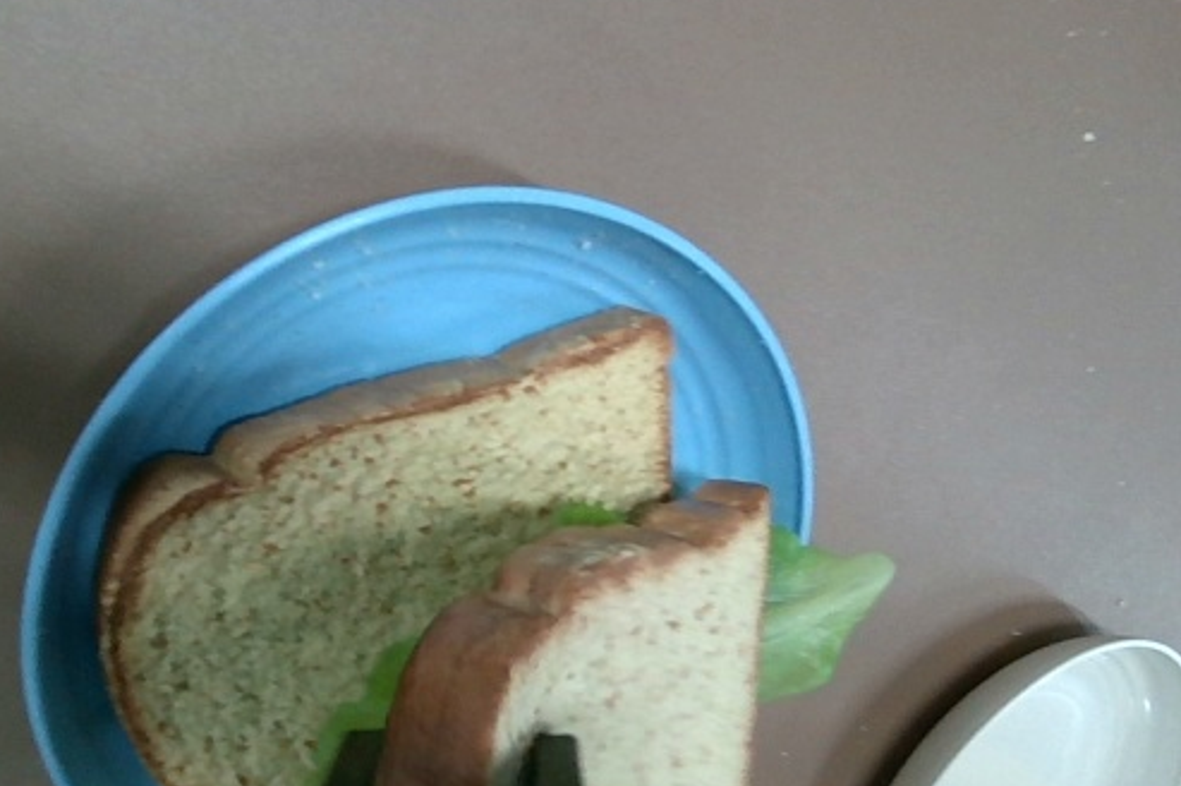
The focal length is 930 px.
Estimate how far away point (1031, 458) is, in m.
0.341
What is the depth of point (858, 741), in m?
0.358
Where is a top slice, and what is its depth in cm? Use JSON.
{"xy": [607, 739], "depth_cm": 16.4}
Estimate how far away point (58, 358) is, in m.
0.191
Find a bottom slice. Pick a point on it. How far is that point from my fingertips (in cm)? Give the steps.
Where the fingertips would meet: pixel (459, 785), depth ≈ 16.4 cm
Bottom slice: pixel (346, 569), depth ≈ 21.1 cm
Ahead = object depth - fingertip depth = 21.1 - 16.4 = 4.7 cm
Right of the fingertips ≈ -2.9 cm
Down from the fingertips ≈ -3.2 cm
Straight-line distance = √(ahead² + right² + down²) = √(4.7² + (-2.9)² + (-3.2)²) = 6.4 cm
